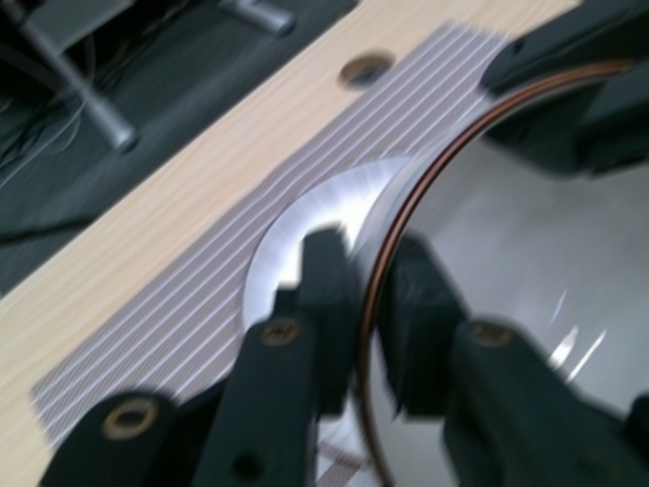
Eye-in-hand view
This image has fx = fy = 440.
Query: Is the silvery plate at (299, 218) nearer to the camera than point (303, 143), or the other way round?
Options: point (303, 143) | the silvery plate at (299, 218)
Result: the silvery plate at (299, 218)
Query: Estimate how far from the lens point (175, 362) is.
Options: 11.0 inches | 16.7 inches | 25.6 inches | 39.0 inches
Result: 11.0 inches
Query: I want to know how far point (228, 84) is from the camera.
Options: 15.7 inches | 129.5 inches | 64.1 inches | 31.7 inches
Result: 64.1 inches
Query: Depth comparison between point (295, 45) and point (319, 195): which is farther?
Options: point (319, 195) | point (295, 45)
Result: point (295, 45)
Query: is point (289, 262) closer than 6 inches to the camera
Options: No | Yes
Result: No
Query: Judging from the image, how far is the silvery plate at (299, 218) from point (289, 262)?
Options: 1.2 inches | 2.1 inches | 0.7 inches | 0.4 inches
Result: 1.2 inches
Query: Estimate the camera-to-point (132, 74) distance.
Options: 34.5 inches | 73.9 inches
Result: 73.9 inches
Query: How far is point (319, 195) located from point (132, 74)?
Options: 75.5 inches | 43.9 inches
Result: 75.5 inches
